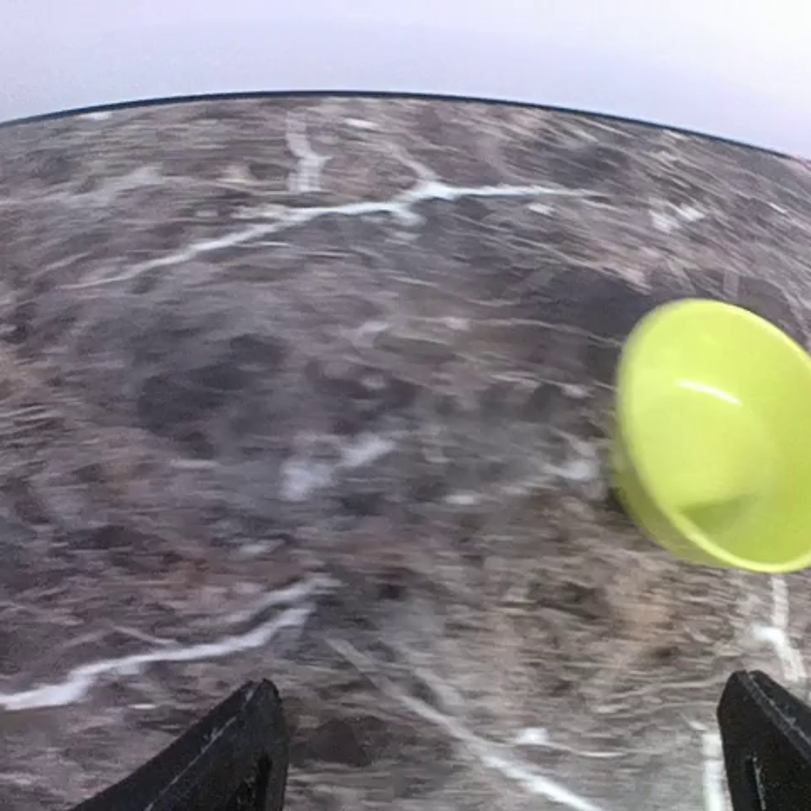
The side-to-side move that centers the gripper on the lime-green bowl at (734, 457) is 10.7 cm right.
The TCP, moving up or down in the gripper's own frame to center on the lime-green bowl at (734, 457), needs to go 3.5 cm down.
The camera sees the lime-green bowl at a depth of 24.9 cm.
